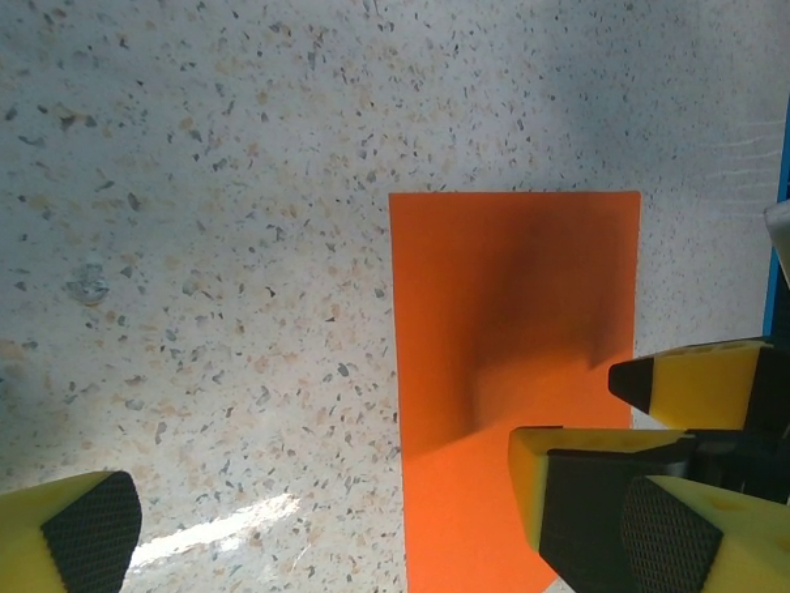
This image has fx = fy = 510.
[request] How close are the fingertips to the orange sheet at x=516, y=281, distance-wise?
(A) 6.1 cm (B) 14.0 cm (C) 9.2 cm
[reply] (B)
